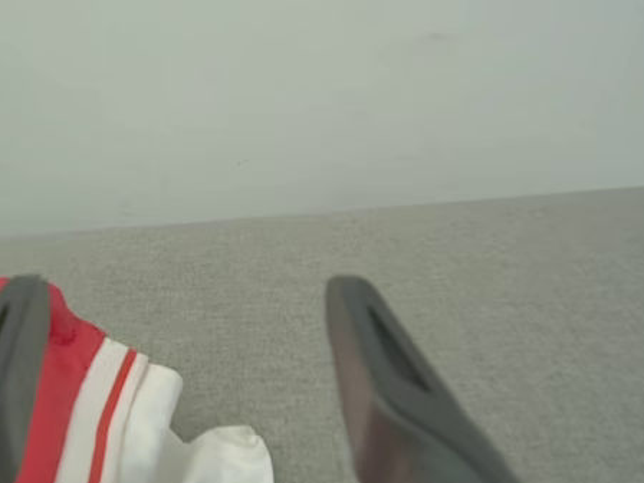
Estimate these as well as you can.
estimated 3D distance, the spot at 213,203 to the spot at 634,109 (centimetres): 35
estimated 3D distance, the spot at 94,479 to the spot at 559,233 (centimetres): 31
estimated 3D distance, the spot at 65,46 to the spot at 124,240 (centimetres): 21
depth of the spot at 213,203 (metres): 0.62
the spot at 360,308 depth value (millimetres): 100
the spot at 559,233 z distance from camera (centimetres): 42
